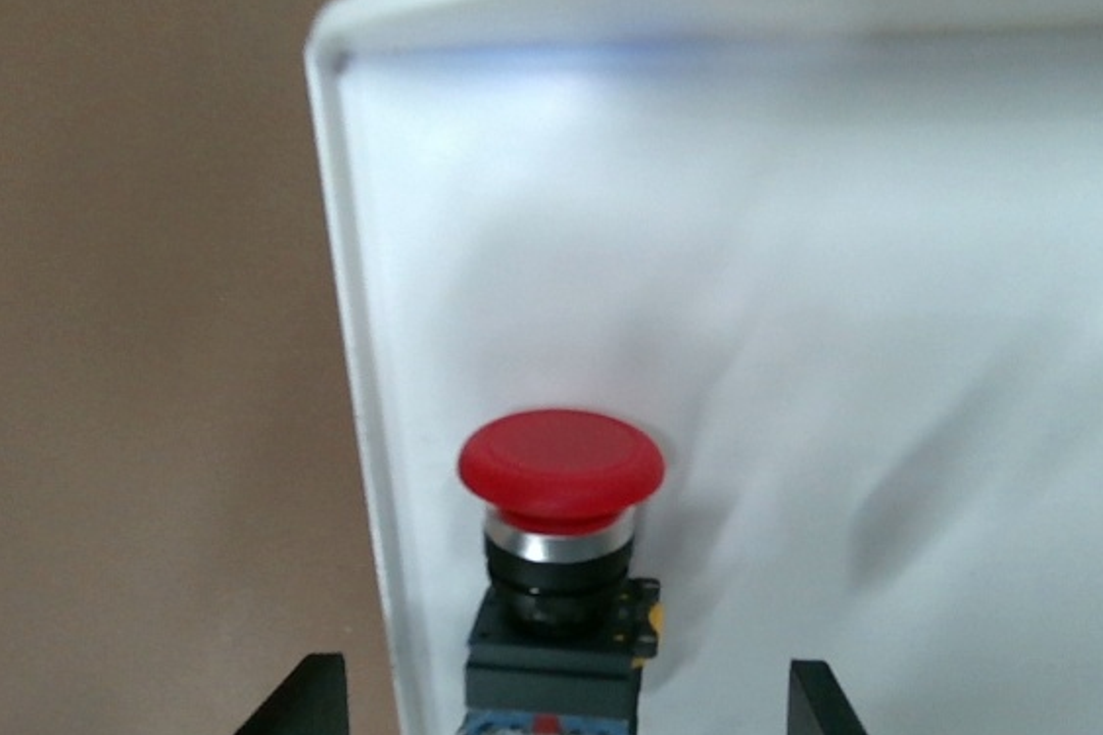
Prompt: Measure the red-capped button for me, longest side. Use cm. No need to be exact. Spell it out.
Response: five centimetres

